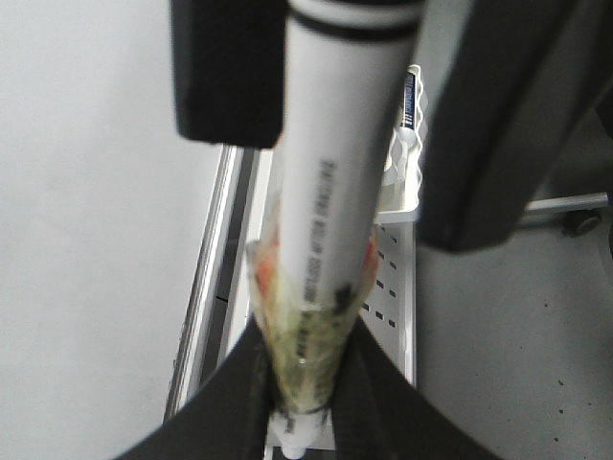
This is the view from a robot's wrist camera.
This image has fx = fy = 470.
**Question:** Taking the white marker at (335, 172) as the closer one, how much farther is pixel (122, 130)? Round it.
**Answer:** 8 inches.

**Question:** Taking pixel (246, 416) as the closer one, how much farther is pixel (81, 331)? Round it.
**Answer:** 6 inches.

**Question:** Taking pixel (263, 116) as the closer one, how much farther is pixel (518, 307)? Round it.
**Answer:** 35 inches.

